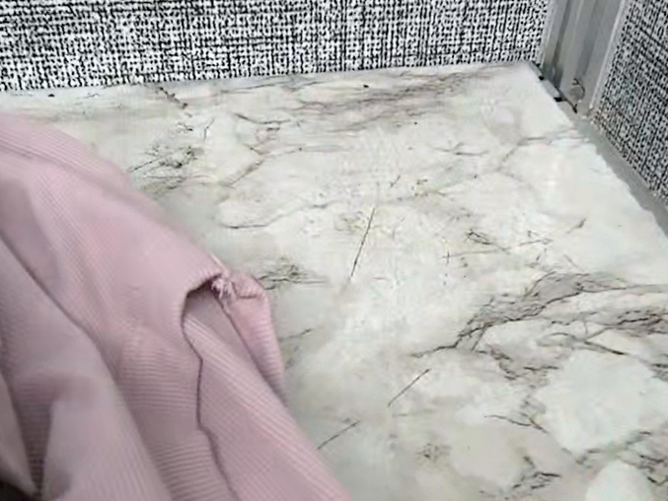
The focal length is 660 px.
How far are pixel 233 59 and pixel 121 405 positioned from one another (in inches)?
13.19

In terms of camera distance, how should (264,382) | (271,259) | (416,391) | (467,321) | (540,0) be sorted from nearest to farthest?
(264,382) < (416,391) < (467,321) < (271,259) < (540,0)

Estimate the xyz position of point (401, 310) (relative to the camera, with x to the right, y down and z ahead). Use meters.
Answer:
(0.027, 0.024, 0.268)

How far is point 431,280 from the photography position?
28.3 cm

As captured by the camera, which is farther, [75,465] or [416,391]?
[416,391]

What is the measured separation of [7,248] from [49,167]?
0.118ft

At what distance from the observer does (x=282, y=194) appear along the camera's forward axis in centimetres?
32.6

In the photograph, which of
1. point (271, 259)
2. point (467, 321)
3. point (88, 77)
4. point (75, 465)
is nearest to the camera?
point (75, 465)

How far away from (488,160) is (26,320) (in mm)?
249

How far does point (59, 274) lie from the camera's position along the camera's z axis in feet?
0.664

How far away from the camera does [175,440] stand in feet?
0.547

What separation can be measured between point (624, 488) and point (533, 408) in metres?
0.039

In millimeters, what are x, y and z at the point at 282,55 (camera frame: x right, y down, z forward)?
(-33, -116, 459)

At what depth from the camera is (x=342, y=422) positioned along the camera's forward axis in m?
0.225

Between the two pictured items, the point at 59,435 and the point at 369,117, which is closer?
the point at 59,435

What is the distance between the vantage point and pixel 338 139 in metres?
0.368

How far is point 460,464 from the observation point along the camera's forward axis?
213 mm

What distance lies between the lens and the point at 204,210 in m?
0.315

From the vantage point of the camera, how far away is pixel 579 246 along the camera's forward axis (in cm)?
30.5

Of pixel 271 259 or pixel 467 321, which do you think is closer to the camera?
pixel 467 321

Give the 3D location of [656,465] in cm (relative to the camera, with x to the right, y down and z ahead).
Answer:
(10.9, 6.8, 21.5)

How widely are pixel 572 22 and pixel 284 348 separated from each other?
13.22 inches

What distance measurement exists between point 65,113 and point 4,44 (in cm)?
8.4
